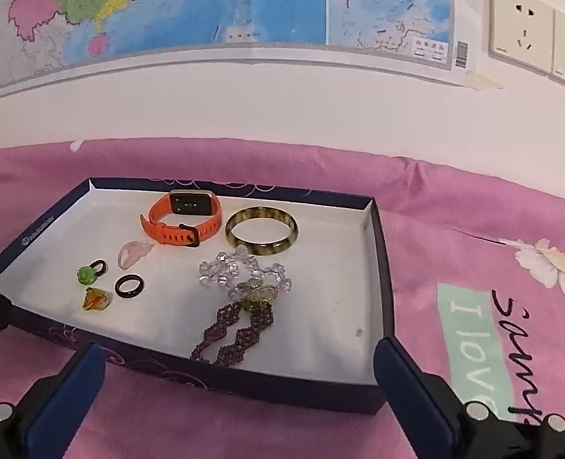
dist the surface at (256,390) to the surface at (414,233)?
21.2 cm
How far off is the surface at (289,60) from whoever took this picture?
32.1 cm
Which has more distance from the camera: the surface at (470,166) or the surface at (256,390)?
the surface at (470,166)
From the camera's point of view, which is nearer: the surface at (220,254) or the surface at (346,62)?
the surface at (220,254)
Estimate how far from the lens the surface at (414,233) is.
29.5 cm
